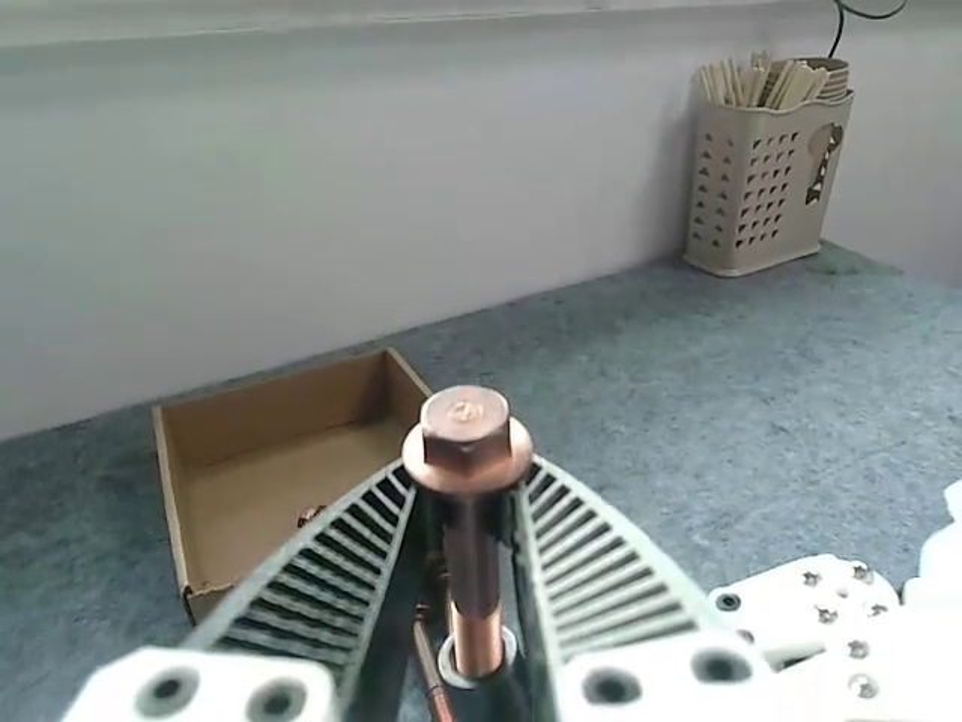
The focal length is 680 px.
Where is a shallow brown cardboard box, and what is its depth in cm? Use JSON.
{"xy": [251, 455], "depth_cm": 43.6}
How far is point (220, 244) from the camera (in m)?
0.475
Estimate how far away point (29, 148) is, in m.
0.396
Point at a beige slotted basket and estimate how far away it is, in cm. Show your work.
Position in the image: (767, 164)
Endpoints: (759, 269), (775, 112)
Span in the image = √((775 − 759)² + (269 − 112)²) = 158 px
Physical span ≈ 15.2 cm
Depth = focal length × physical span / span in the image = 680 × 15.2 / 158 = 65.4 cm
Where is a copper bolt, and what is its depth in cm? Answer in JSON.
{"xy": [469, 452], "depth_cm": 11.2}
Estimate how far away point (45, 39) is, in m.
0.359
